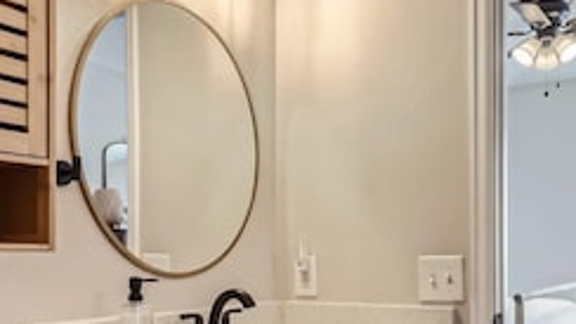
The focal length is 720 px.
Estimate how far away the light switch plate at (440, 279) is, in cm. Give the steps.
Opposite edges: (440, 255), (440, 304)
Actual size ≈ 13.6 cm
Apparent size = 304 - 255 = 49 px
Depth = focal length · actual size / apparent size = 720 · 13.6 / 49 = 199.8 cm
